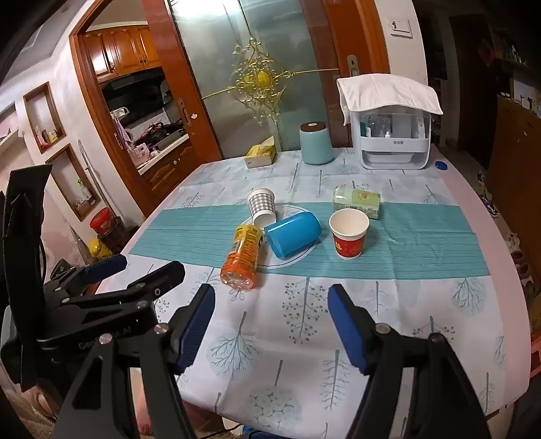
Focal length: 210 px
Q1. What width must the gripper clear to close on the orange bottle at (237, 273)? No need to be exact.
A1. roughly 2 inches

Q2. Give the true size of the orange bottle at (237, 273) along its longest axis. No need to be exact.
A2. roughly 5 inches

Q3. Report the depth value at the blue plastic cup at (290, 235). No need to be exact.
A3. roughly 15 inches

